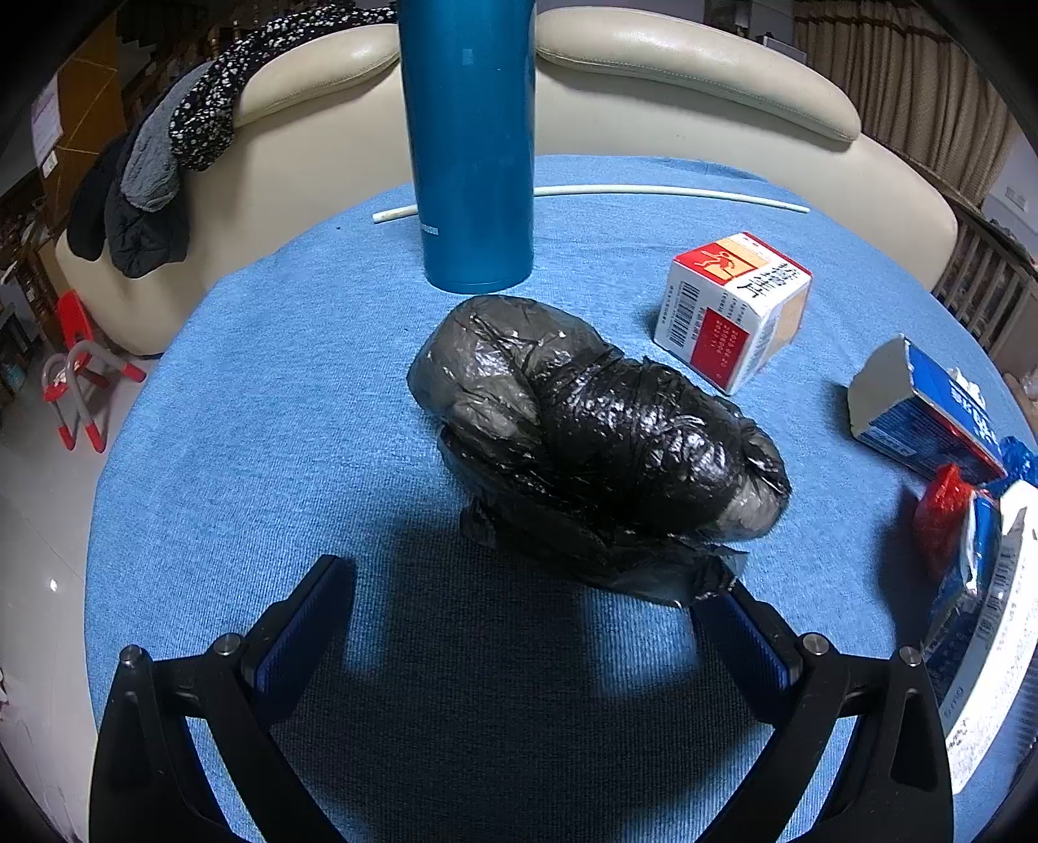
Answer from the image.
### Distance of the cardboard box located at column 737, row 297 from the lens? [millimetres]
Approximately 135 mm.

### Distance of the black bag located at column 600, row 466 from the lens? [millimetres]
Approximately 101 mm.

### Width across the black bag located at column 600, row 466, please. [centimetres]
Approximately 6 cm.

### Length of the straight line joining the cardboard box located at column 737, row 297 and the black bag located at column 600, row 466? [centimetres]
Approximately 10 cm.

